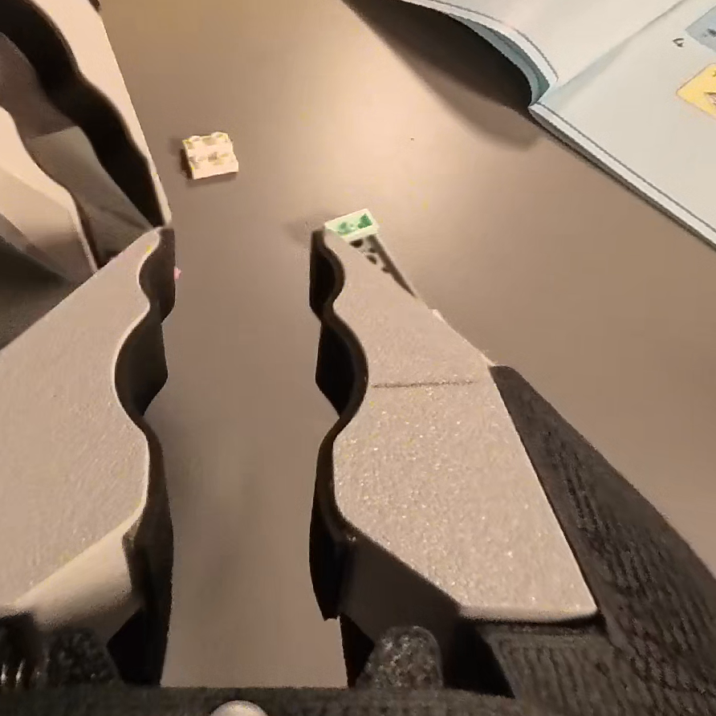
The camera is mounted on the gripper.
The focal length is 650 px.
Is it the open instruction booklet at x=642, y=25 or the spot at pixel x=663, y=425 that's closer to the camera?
The spot at pixel x=663, y=425 is the nearer one.
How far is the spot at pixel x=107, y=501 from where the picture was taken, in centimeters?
It's 7 cm away.
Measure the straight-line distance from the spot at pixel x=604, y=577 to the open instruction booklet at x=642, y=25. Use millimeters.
About 266 mm apart.
